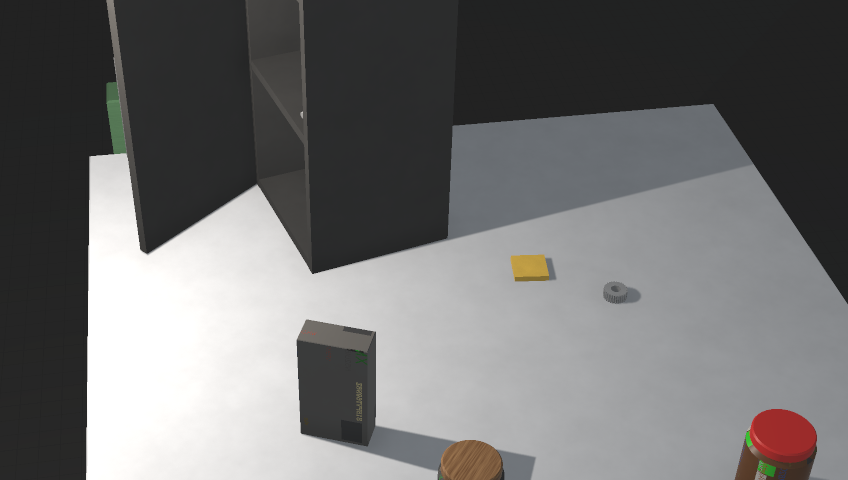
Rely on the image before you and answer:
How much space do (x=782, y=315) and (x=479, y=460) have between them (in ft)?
2.022

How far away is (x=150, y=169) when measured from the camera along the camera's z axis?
6.174 feet

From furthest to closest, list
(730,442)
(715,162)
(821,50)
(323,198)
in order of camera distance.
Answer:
(821,50) > (715,162) > (323,198) > (730,442)

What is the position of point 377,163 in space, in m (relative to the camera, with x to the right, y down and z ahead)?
(-0.065, -0.107, 1.859)

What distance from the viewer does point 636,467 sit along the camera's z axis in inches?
64.84

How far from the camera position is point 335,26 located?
169.9cm

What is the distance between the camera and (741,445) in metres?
1.681

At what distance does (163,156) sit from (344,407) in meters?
0.499

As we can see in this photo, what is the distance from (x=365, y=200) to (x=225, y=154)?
10.03 inches

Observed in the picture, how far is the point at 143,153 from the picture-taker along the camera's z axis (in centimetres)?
185.7

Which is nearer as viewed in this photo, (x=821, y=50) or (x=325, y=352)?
(x=325, y=352)

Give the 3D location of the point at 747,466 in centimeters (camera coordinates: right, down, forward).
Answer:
(38.0, 26.6, 156.4)

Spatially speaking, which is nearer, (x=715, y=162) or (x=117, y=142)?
(x=715, y=162)

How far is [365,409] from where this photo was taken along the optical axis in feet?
5.325

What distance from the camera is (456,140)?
7.256ft

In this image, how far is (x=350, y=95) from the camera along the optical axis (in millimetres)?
1772

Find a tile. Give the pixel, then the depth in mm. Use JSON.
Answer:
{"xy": [529, 268], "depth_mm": 1936}

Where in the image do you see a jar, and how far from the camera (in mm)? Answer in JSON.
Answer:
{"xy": [778, 447], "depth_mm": 1528}

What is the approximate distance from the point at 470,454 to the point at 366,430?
20.2 centimetres
